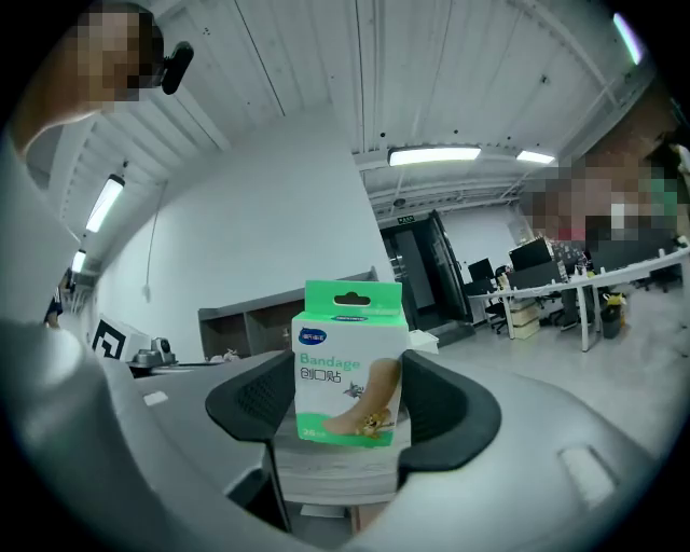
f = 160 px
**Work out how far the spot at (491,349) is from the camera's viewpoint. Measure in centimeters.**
That's 179.6 cm.

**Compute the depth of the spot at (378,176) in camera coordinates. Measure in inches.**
I'd say 84.5 in.

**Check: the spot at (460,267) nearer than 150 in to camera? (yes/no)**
Yes.

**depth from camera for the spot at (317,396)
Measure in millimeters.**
Somewhere near 89 mm.

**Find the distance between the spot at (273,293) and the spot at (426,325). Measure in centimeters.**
It's about 343.6 cm.

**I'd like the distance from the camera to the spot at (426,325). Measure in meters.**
3.258 m from the camera.

